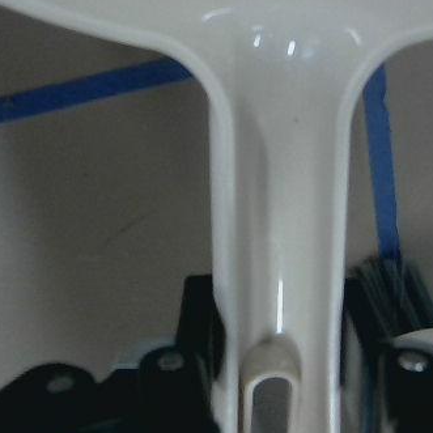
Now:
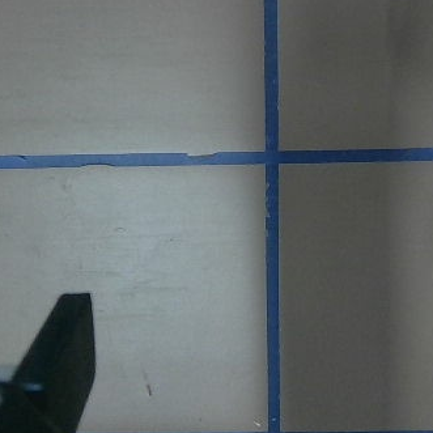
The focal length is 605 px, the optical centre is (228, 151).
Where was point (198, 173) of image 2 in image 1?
out of view
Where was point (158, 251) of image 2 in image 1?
out of view
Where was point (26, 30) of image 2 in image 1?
out of view
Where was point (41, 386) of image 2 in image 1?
on the gripper
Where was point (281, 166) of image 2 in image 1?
out of view
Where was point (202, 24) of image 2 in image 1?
out of view
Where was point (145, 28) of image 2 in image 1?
out of view
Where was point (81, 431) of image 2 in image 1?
out of view
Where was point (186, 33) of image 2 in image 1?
out of view
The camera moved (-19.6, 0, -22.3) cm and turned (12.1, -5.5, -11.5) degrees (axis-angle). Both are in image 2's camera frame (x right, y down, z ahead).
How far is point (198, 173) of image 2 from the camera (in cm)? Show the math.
Same point in image 1: out of view, so can't triangulate
Depth by eye ≈ 45.5 cm
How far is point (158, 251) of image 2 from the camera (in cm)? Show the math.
Same point in image 1: out of view, so can't triangulate
Depth by eye ≈ 46.4 cm
